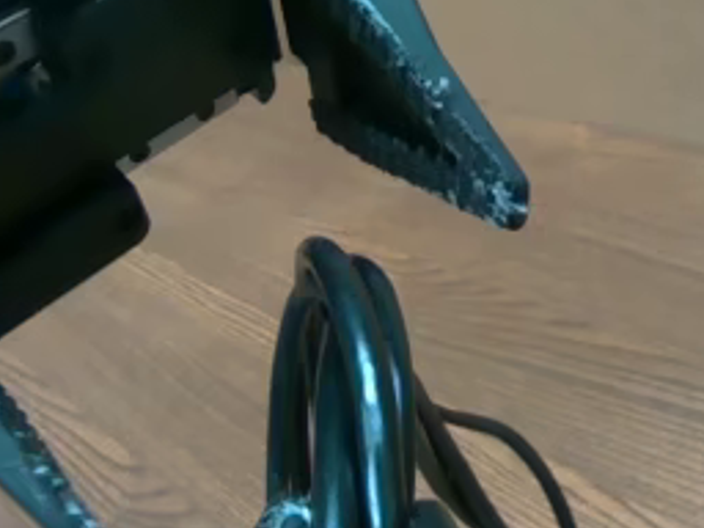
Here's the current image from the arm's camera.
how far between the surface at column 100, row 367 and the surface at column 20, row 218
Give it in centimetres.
My estimate is 59.8 centimetres.
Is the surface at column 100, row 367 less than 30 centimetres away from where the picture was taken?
no
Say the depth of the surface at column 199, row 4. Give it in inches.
I'd estimate 7.4 inches.
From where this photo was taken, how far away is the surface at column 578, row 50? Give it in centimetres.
Roughly 86.0 centimetres from the viewpoint.
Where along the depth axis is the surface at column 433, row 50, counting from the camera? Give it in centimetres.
17.4 centimetres.
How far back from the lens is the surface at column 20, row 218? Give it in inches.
Its depth is about 7.8 inches.
